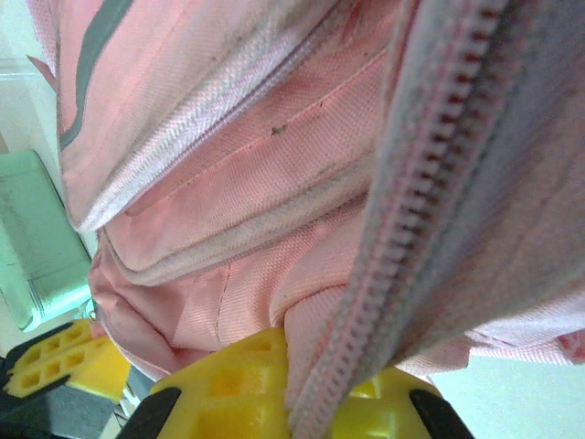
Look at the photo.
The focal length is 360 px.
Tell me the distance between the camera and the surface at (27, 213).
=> 52 cm
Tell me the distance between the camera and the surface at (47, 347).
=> 22 cm
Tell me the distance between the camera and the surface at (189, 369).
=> 7 cm
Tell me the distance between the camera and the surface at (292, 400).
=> 6 cm
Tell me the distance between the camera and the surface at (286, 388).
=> 6 cm
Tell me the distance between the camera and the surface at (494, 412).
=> 20 cm
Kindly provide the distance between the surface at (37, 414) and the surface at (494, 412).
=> 25 cm
